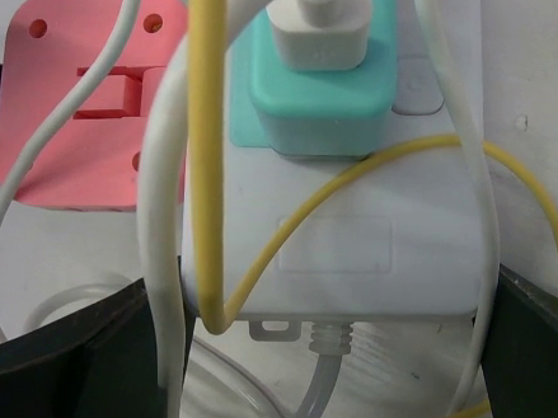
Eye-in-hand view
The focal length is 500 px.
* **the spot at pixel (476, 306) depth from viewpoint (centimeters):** 11.3
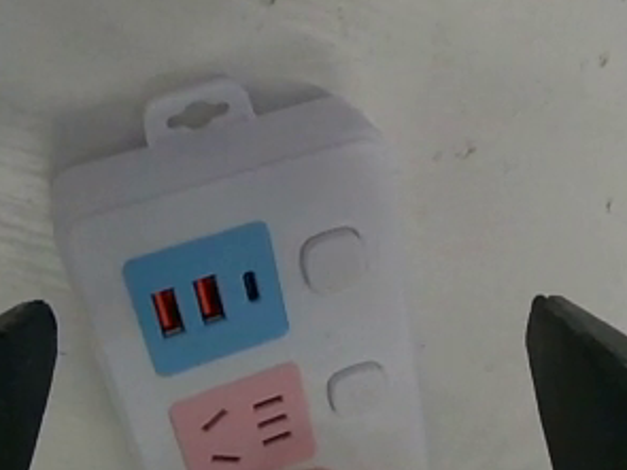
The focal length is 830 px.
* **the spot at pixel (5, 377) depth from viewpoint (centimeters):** 12.8
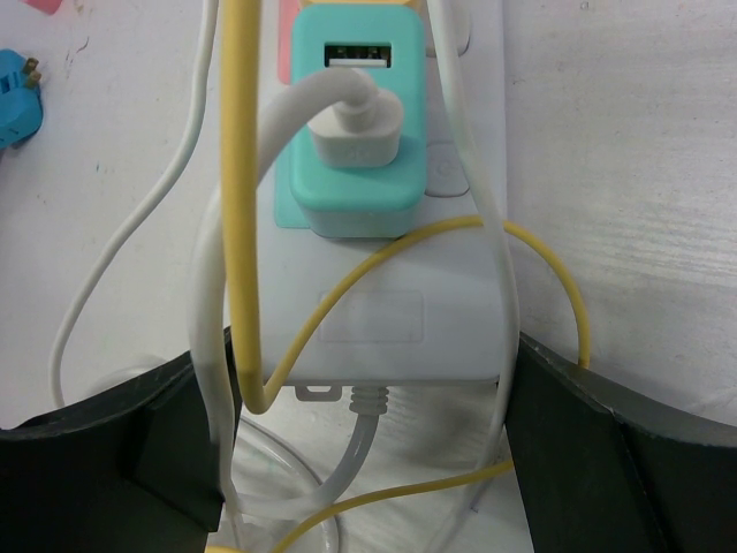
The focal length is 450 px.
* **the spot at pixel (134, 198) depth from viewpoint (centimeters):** 26.2
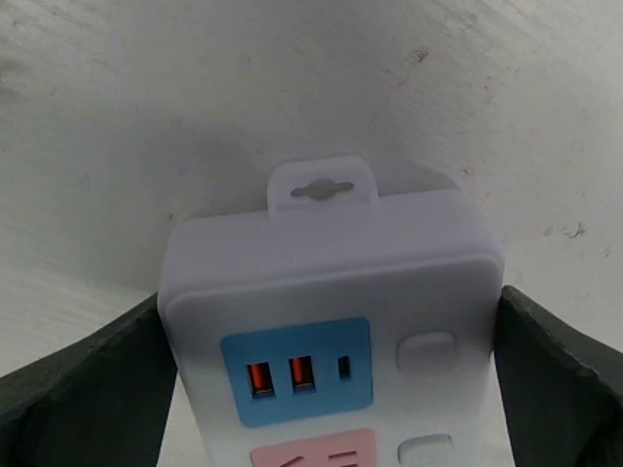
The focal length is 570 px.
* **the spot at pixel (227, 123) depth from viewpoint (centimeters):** 13.2
